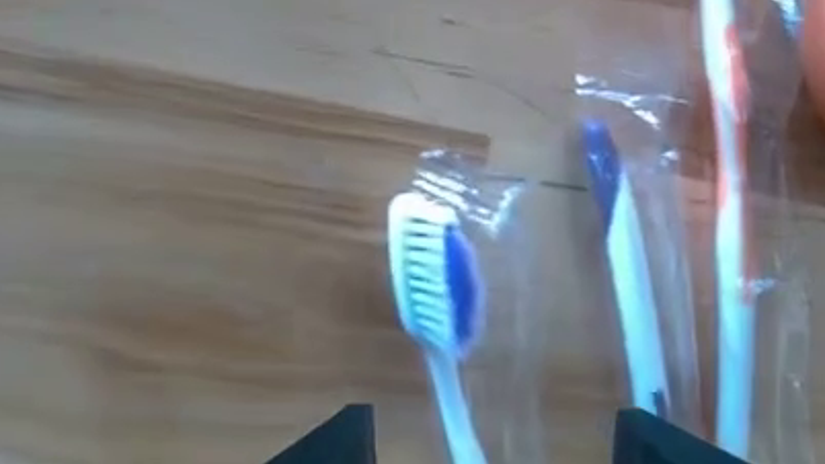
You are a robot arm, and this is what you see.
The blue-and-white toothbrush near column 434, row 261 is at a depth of 0.132 m.
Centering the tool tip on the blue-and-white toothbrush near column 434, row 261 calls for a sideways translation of 0.010 m to the left.
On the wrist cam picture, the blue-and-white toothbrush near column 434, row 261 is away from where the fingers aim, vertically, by 0.022 m up.
